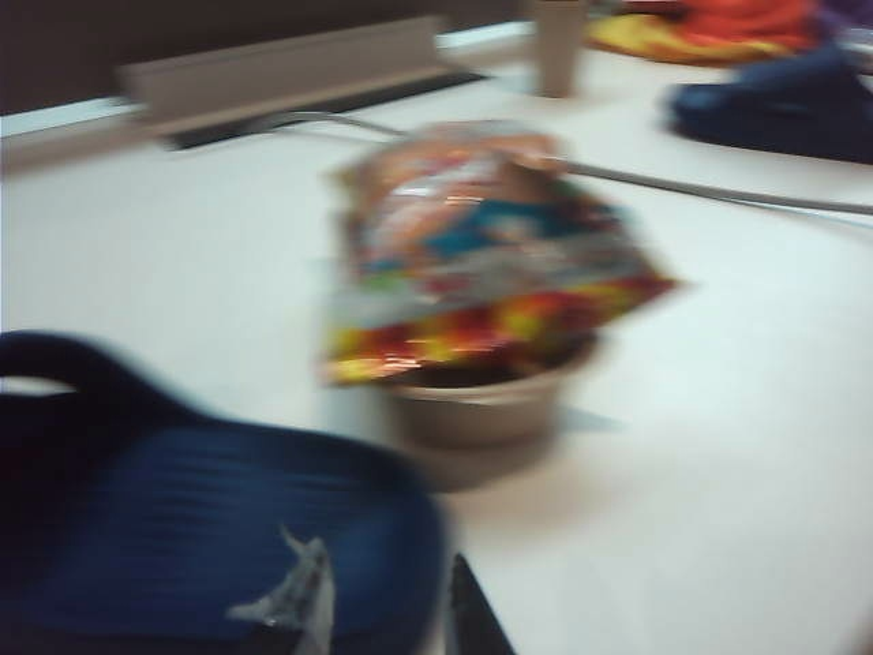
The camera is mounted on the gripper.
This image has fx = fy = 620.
Which way must you shift to be aligned with the bag at pixel (x=479, y=258): left or right? -> right
lateral delta fingertips to the box at pixel (x=482, y=405) -> 21 mm right
My fingers vs the blue slipper at pixel (x=191, y=505): how far apart, left to right? -> 84 mm left
Distance from the jaw tips to the box at pixel (x=482, y=405) along the approach axis? -> approx. 127 mm
How far forward along the gripper's axis does the blue slipper at pixel (x=191, y=505) sit relative to the gripper's fingertips? -> approx. 99 mm
